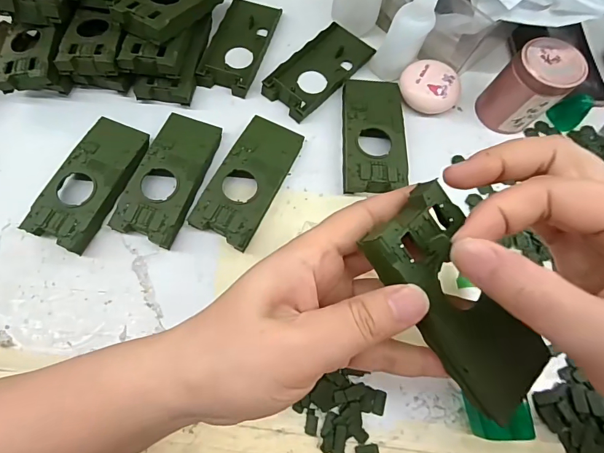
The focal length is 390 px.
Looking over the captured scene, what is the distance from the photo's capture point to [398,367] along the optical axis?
0.199 m

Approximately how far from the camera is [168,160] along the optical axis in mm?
279

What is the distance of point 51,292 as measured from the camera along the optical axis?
0.857 feet

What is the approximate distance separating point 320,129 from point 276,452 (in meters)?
0.230

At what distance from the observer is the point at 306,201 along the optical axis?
0.997ft

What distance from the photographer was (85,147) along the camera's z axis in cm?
27.7

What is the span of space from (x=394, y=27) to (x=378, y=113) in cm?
6.8

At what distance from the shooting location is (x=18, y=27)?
11.39 inches

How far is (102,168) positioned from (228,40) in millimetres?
164

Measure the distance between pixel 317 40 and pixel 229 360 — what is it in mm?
289

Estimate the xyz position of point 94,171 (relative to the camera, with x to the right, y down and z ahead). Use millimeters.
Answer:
(-154, -41, 270)

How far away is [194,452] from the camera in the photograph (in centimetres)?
24.6

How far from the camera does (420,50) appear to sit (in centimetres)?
34.8

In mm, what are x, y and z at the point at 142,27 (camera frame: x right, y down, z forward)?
(-121, -152, 268)

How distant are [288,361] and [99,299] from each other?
6.87 inches

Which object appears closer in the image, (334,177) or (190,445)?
(190,445)

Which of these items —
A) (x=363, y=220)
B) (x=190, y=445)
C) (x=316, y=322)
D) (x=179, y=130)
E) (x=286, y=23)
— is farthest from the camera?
(x=286, y=23)

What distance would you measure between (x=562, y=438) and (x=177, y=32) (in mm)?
379

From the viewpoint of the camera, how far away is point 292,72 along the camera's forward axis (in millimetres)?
335

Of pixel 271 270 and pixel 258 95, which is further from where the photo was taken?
pixel 258 95

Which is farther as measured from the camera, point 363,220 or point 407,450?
point 407,450

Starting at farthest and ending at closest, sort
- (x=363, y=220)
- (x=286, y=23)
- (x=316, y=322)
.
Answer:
(x=286, y=23) → (x=363, y=220) → (x=316, y=322)

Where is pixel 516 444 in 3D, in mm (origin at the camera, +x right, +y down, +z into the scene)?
(126, 129, 268)
